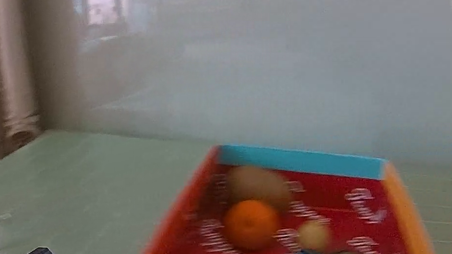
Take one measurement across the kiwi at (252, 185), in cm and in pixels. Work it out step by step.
Actual size: about 5.8 cm
Endpoints: (226, 180), (291, 194)
Size in pixels = sqrt((291 - 226)^2 + (194 - 180)^2) = 66 px
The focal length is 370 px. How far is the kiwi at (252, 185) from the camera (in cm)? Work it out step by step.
Distance = focal length * actual size / size in pixels = 370 * 5.8 / 66 = 32.5 cm
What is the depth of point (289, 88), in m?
0.469
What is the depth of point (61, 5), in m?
0.549
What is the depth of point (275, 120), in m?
0.492
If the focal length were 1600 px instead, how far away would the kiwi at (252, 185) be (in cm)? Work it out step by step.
Distance = focal length * actual size / size in pixels = 1600 * 5.8 / 66 = 140.6 cm
